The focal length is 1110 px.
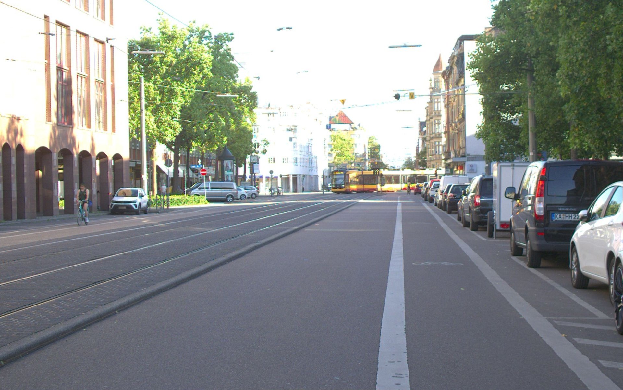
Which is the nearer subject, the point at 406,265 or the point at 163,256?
the point at 406,265

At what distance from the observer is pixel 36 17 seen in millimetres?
54228

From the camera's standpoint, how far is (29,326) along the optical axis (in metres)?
11.1

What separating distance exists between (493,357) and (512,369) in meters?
0.51

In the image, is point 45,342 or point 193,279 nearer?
point 45,342

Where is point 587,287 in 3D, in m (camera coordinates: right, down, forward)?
(3.82, 1.32, 15.30)

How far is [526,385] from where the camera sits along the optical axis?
827cm

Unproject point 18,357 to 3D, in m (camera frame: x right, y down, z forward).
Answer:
(-2.41, 1.36, 9.22)

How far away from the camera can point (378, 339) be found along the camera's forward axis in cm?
1066

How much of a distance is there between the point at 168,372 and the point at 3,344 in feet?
6.15

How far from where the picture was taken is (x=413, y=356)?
9.58 m

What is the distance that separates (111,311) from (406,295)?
13.5 ft

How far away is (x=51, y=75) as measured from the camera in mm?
56323

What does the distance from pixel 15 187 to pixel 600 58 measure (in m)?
29.8

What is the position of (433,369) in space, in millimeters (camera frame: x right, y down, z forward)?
(988, 1413, 8899)

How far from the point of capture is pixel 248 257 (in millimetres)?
21470

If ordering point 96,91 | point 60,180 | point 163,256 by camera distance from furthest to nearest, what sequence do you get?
point 96,91 → point 60,180 → point 163,256

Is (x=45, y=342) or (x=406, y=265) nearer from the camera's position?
(x=45, y=342)

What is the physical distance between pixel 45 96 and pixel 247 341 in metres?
46.0

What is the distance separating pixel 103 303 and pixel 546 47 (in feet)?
114

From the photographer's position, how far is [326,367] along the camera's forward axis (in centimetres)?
903

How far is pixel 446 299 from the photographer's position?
14.0 metres

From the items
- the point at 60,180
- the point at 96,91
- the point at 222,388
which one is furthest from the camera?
the point at 96,91
